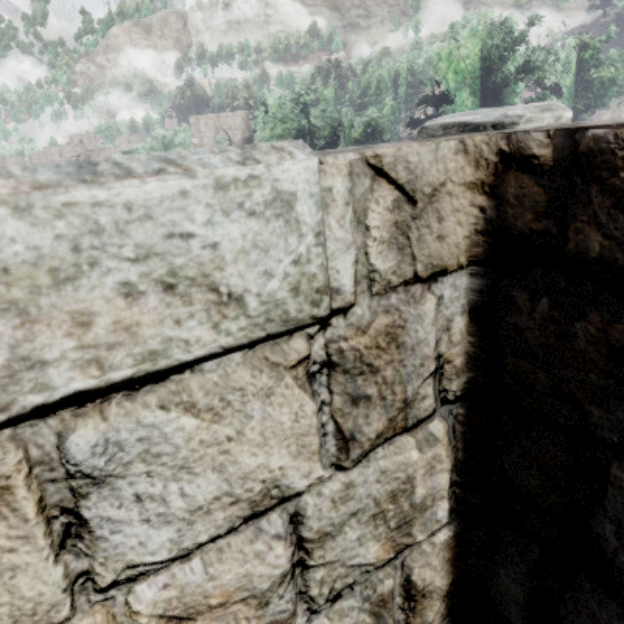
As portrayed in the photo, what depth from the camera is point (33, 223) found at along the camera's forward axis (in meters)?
0.73

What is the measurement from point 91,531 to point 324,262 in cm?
70

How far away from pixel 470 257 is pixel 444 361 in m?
0.30

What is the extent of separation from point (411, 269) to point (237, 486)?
663mm

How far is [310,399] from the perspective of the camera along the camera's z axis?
116 cm

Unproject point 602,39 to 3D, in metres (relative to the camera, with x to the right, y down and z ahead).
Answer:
(21.74, -20.37, 38.37)

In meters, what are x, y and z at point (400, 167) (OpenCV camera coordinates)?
(0.20, -0.33, 1.16)

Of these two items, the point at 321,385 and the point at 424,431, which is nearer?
the point at 321,385

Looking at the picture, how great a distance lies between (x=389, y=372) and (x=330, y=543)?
48cm

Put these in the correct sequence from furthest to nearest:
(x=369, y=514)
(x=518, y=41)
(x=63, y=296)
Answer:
(x=518, y=41) > (x=369, y=514) > (x=63, y=296)

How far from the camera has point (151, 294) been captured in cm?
86

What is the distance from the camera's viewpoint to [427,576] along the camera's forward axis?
5.28 feet

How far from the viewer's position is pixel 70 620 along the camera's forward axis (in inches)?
37.3

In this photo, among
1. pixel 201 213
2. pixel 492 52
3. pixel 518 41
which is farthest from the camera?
pixel 492 52

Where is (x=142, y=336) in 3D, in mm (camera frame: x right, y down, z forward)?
(-299, 44, 866)

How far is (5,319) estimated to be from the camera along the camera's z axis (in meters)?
0.74

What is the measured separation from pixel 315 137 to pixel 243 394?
40.5 metres

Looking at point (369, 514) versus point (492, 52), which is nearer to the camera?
point (369, 514)

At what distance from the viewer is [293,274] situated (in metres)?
1.01

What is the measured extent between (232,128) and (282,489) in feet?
176

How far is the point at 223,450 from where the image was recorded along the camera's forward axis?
1058mm

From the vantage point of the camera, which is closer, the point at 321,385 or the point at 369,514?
the point at 321,385

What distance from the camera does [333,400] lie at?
121 centimetres
